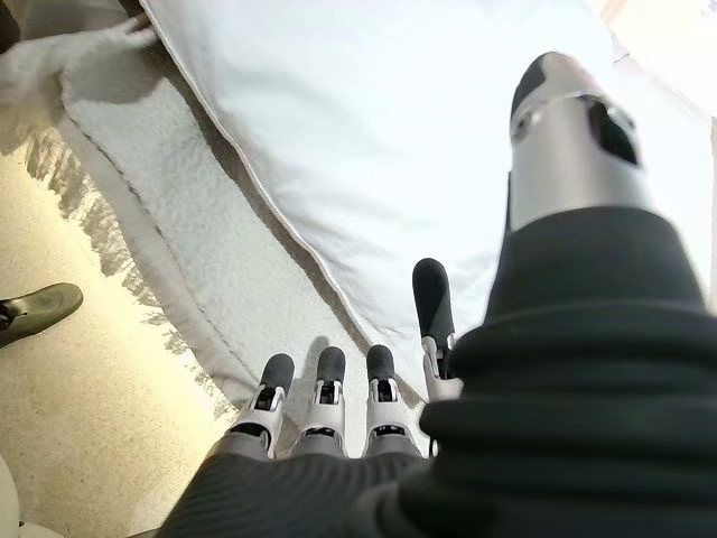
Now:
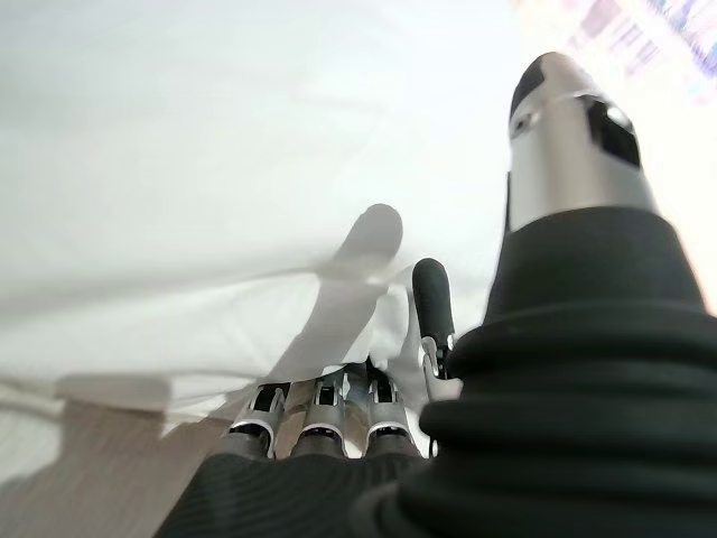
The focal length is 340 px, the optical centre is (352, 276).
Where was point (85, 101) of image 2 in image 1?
[334, 165]
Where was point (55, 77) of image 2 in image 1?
[324, 158]
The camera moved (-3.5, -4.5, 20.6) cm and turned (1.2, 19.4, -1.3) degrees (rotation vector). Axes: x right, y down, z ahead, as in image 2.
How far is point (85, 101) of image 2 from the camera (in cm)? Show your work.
Same point in image 1: (334, 165)
Lens distortion: small
With the camera's turn undone = (334, 165) rotated by (-1.2, -19.4, 1.3) degrees = (215, 163)
Disparity in x = 215 − 85 = 130 px
Pixels from centre = 215 − 352 = -137 px
Depth = (focal length × move right − pixels from centre × move ahead) / disparity = (340 × (-3.5) − (-137) × 20.6) / 130 = (-1190 − (-2822.2)) / 130 = 1632.2 / 130 = 12.6 cm
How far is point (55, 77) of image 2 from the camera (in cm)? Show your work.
Same point in image 1: (324, 158)
Lens distortion: small
With the camera's turn undone = (324, 158) rotated by (-1.2, -19.4, 1.3) degrees = (204, 154)
Disparity in x = 204 − 55 = 149 px
Pixels from centre = 204 − 352 = -148 px
Depth = (focal length × move right − pixels from centre × move ahead) / disparity = (340 × (-3.5) − (-148) × 20.6) / 149 = (-1190 − (-3048.8)) / 149 = 1858.8 / 149 = 12.5 cm
